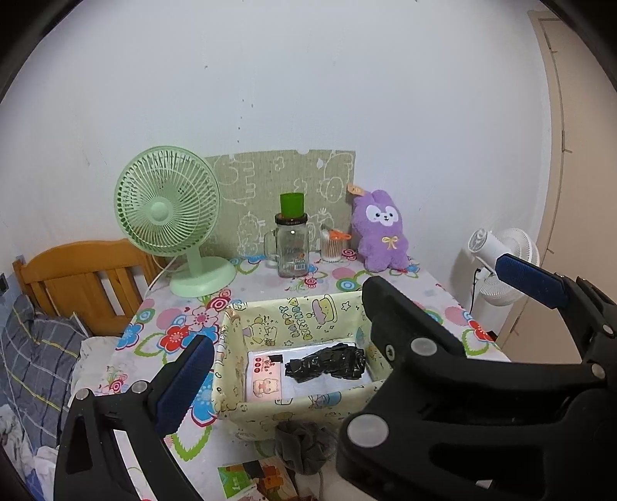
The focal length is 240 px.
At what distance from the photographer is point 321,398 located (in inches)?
7.13

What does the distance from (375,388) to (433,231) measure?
68.4 cm

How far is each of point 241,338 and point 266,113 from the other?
0.512 meters

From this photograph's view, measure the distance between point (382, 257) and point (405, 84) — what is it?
50.8 cm

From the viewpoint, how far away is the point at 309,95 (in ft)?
1.563

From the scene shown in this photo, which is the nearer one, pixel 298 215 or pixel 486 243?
pixel 298 215

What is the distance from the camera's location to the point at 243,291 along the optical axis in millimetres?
501

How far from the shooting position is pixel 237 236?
0.627 m

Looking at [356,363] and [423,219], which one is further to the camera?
[423,219]

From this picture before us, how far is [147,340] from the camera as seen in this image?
1.151 feet

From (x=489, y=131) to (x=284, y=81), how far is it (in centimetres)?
72.4

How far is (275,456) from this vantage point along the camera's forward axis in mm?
188

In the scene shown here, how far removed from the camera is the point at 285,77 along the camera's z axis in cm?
44.2

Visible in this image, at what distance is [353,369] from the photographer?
0.288 m

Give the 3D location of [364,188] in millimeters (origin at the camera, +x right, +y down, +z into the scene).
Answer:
(150, -226, 621)

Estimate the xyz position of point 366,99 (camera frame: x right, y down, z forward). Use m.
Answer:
(0.147, -0.451, 0.497)

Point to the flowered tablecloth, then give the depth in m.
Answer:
(174, 327), 0.388 m

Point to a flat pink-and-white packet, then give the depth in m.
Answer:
[265,379], 0.286 m

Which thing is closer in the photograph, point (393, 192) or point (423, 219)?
point (393, 192)
